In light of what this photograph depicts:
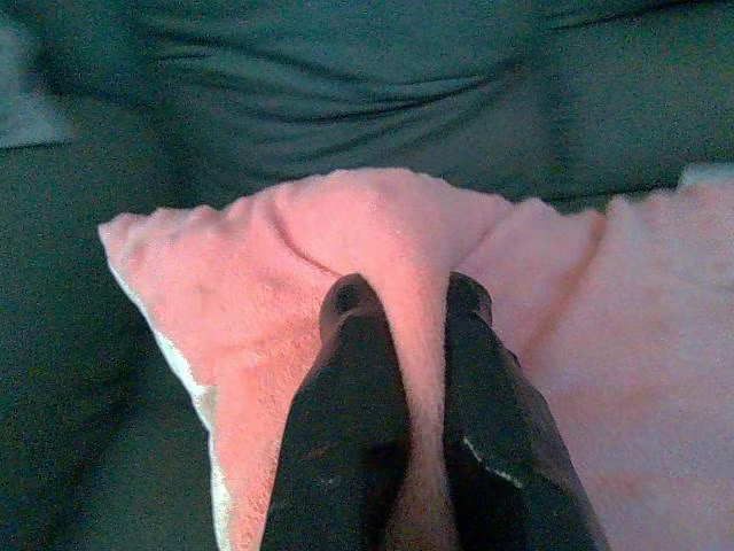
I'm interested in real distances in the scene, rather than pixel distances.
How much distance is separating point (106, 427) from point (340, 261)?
281mm

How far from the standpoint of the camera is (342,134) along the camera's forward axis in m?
0.524

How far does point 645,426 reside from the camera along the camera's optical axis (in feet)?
0.299

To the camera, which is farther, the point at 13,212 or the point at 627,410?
the point at 13,212

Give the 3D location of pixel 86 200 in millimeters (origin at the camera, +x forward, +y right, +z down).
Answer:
(389, -238, -66)

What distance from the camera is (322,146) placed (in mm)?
523

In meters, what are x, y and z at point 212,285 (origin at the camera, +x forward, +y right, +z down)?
(0.136, -0.046, 0.002)

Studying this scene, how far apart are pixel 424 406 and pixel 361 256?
0.043 meters

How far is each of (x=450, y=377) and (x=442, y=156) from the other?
1.744 ft

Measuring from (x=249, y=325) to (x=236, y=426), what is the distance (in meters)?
0.028

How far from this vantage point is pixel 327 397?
62mm

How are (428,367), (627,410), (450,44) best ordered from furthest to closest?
(450,44)
(627,410)
(428,367)

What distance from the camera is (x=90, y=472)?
0.929ft

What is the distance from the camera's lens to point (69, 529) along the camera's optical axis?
0.250 metres

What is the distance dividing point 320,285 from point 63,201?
35.3 cm

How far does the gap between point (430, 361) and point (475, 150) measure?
0.552 meters

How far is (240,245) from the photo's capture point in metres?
0.141

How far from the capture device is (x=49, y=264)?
324mm

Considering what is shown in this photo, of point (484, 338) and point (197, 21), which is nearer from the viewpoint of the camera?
point (484, 338)

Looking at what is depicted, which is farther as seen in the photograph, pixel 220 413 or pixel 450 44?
pixel 450 44

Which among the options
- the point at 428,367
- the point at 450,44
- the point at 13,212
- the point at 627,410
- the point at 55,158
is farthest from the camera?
the point at 450,44

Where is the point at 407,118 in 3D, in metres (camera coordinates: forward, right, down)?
(0.540, 0.043, -0.186)

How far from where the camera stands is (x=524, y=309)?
0.383ft
